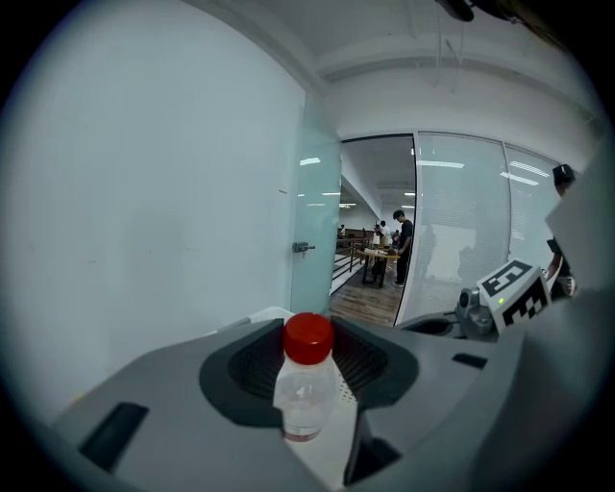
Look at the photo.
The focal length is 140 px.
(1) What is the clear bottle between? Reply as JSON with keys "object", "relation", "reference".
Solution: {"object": "clear bottle", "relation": "between", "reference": "gripper jaws"}
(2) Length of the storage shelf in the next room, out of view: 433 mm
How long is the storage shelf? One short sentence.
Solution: The storage shelf is 433 mm long.
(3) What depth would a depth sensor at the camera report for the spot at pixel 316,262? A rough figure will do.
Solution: Approximately 1.4 metres
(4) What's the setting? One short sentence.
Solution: It is an indoor room with white walls and glass partitions, opening onto a larger workspace.
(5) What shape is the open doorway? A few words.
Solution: Tall and roughly rectangular
